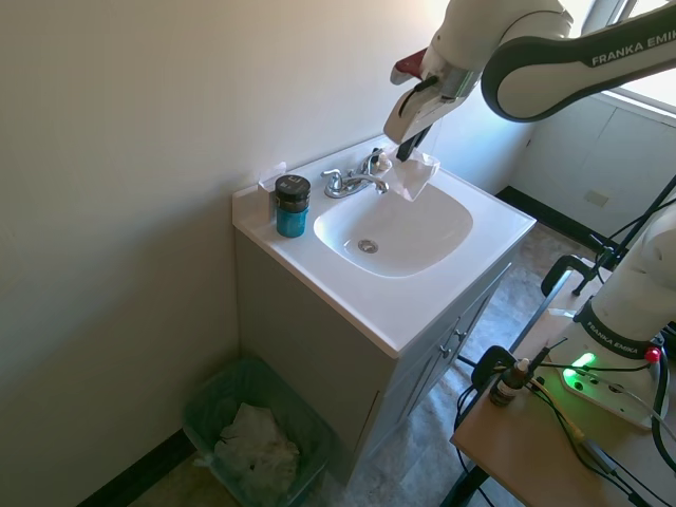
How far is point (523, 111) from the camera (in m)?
0.49
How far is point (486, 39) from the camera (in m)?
0.53
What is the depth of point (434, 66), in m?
0.58
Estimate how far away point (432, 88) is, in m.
0.60
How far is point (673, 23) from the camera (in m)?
0.40
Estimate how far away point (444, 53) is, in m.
0.56
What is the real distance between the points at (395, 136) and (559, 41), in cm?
23.6
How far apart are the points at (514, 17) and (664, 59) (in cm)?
17.5
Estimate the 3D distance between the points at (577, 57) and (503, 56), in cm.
7.6
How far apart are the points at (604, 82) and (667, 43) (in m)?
0.06
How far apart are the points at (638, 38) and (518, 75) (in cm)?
11.3
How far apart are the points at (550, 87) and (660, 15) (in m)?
0.11
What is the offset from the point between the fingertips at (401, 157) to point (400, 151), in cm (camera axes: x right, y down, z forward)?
-0.5, -0.7, -2.1
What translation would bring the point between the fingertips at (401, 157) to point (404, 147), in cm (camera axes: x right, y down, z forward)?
-0.2, -1.1, -3.5
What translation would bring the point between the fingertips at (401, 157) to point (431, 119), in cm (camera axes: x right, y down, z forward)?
3.2, -3.8, -10.3
